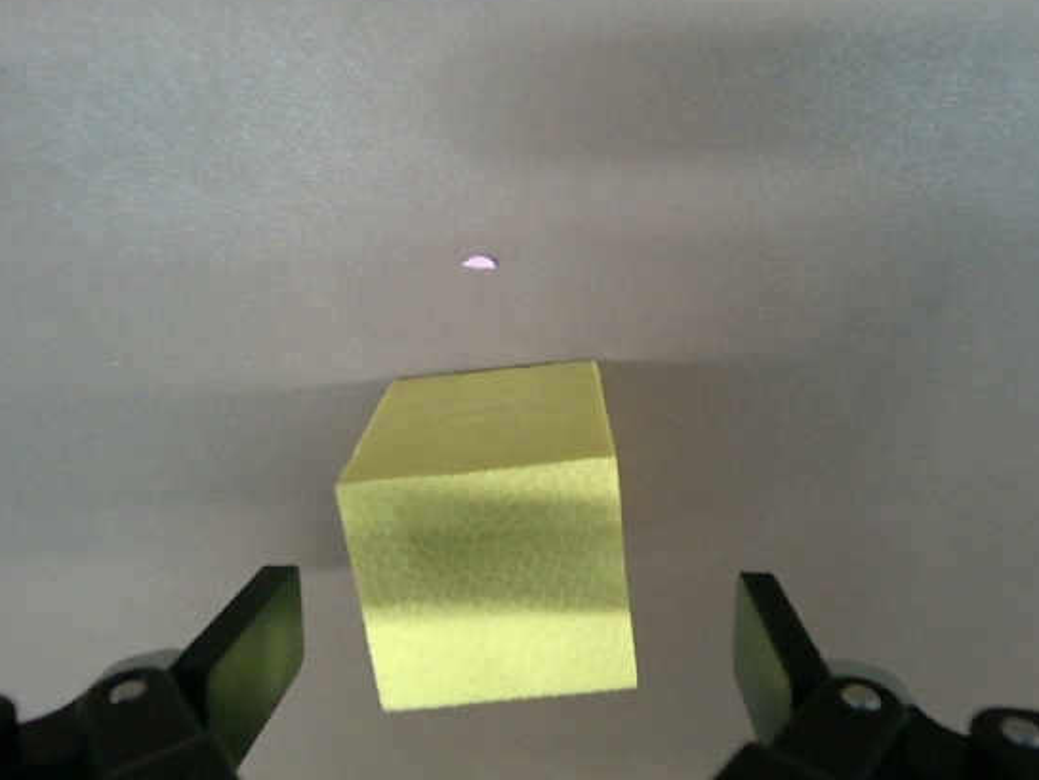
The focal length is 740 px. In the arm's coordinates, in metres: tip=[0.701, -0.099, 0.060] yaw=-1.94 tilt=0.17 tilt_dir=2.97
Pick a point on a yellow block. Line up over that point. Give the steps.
Yellow block: at (477, 492)
Where the gripper would land: (520, 608)
Offset right in the image ≈ -0.008 m
Offset up in the image ≈ 0.028 m
Image right, in the arm's axes = (cos(yaw), sin(yaw)) = (cos(-1.94), sin(-1.94)) = (-0.361, -0.933)
Image up, in the arm's axes = (-sin(yaw), cos(yaw)) = (0.933, -0.361)
Move = offset right × image right + offset up × image up = -0.008 × (-0.361, -0.933) + 0.028 × (0.933, -0.361) = (0.029, -0.003) m
Target = tip + move = (0.701, -0.099) + (0.029, -0.003) = (0.730, -0.102) m
Length of the move = √(0.029² + (-0.003)²) = 0.029 m
Lined up already (within 0.02 m)? 0.029 ≥ 0.02, so no
